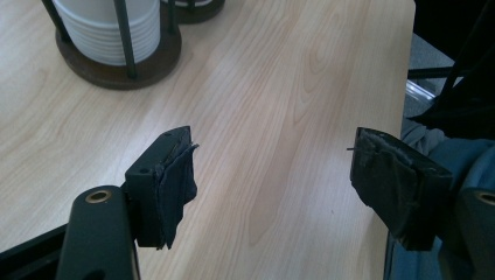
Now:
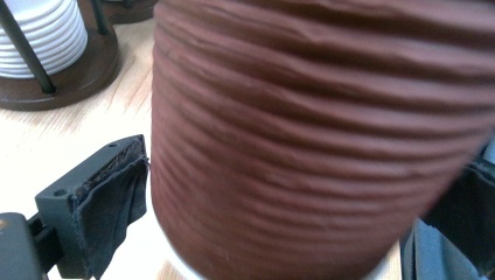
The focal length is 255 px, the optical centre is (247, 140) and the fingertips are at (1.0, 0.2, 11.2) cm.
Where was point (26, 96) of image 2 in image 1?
[116, 79]
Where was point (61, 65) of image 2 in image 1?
[141, 58]
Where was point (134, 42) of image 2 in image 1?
[193, 40]
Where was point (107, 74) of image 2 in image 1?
[171, 66]
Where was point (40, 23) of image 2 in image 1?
[139, 27]
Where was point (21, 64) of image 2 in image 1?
[119, 55]
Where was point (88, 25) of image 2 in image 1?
[162, 26]
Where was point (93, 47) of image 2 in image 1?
[163, 44]
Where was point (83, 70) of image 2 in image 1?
[154, 62]
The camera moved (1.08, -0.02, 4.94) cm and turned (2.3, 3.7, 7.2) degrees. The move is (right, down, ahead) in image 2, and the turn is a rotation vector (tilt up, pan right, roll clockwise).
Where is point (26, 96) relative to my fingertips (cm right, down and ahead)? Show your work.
Same point in image 1: (116, 79)
Lens distortion: small
Without the rotation = (116, 79) rotated by (-2.3, -3.7, -7.2) degrees = (89, 106)
Shift in x = 89 − 26 = 63 px
Pixels from centre = 89 − 247 = -158 px
Depth = (focal length × move right − pixels from centre × move ahead) ÷ shift = (255 × 1.08 − (-158) × 4.94) ÷ 63 = (275.4 − (-780.52)) ÷ 63 = 1055.92 ÷ 63 = 16.8 cm
Right of the camera ≈ -14.8 cm
Down from the camera ≈ -2.9 cm
Offset = (right, down, depth) − fingertips = (-14.8, -2.9, 16.8) − (1.0, 0.2, 11.2) = (-15.8, -3.1, 5.6) cm
If I closed now, would that point be between the fingertips? no
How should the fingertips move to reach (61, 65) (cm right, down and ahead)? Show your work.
Same point in image 1: (141, 58)
Lens distortion: small
Without the rotation = (141, 58) rotated by (-2.3, -3.7, -7.2) degrees = (113, 82)
Shift in x = 113 − 61 = 52 px
Pixels from centre = 113 − 247 = -134 px
Depth = (focal length × move right − pixels from centre × move ahead) ÷ shift = (255 × 1.08 − (-134) × 4.94) ÷ 52 = (275.4 − (-661.96)) ÷ 52 = 937.36 ÷ 52 = 18.0 cm
Right of the camera ≈ -13.3 cm
Down from the camera ≈ -5.3 cm
Offset = (right, down, depth) − fingertips = (-13.3, -5.3, 18.0) − (1.0, 0.2, 11.2) = (-14.3, -5.5, 6.8) cm
If I closed now, would that point be between the fingertips? no
